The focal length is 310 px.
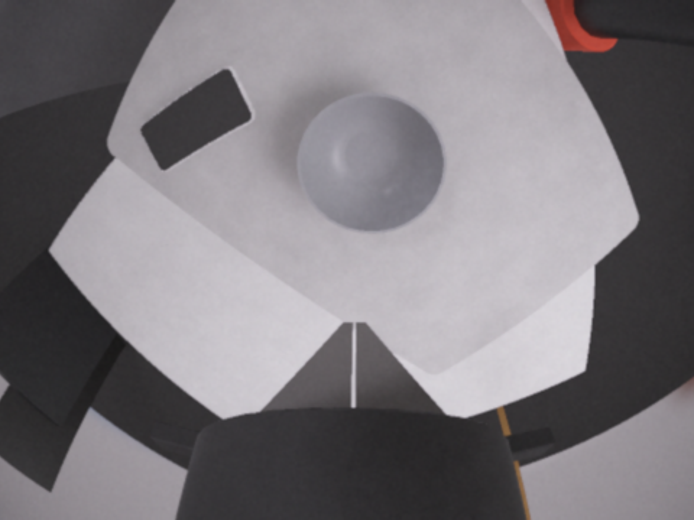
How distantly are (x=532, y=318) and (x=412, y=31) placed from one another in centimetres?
44.6

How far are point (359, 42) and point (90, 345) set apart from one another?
2104 mm

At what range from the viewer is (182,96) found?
0.27 metres

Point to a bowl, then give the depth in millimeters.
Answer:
[372, 162], 316 millimeters

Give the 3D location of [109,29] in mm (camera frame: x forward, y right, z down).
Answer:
(408, -529, -505)

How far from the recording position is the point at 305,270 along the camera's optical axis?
40.4 centimetres

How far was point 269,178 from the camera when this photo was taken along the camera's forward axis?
335mm

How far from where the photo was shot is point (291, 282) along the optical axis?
0.42 m

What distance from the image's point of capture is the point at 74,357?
127.7 centimetres

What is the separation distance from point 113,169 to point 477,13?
474 millimetres

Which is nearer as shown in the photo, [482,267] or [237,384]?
[482,267]

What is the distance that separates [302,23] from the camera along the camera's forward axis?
0.789ft

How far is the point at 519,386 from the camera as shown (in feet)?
1.81

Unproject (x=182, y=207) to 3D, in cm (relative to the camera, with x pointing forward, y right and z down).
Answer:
(35.8, -21.0, -6.7)

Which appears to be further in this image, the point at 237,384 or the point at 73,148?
the point at 73,148

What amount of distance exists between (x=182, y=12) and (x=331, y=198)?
10.73 inches

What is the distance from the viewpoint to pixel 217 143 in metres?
0.31

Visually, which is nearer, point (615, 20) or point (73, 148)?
point (615, 20)

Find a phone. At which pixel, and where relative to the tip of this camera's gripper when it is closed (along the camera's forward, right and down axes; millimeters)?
(197,119), offset (182, -166, -177)
